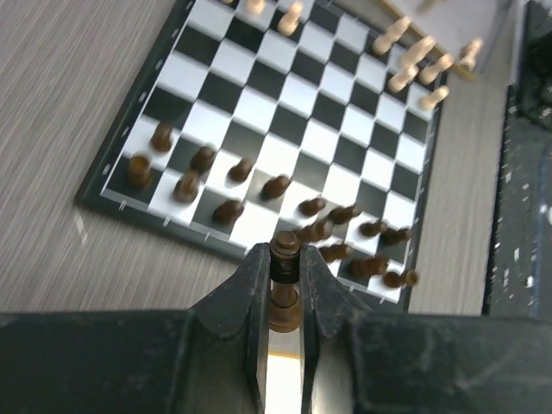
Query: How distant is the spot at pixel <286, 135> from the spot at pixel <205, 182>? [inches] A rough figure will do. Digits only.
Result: 3
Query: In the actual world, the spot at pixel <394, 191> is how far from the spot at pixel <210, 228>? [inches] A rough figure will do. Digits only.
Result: 7
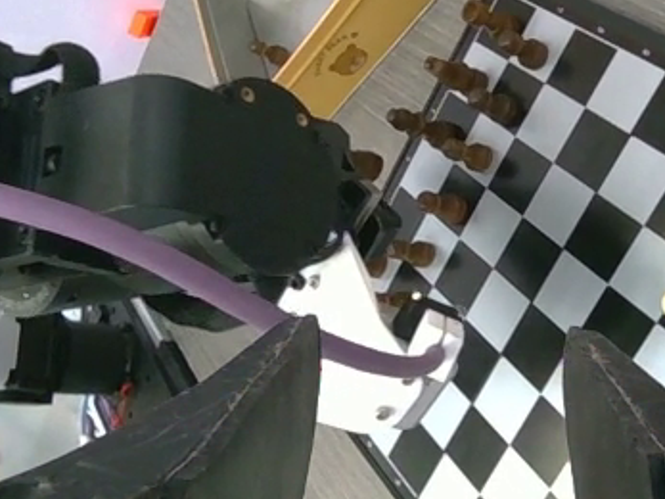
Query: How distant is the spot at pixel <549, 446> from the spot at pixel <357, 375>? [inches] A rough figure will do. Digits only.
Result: 5
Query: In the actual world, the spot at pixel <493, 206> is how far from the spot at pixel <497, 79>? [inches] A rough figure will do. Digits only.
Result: 3
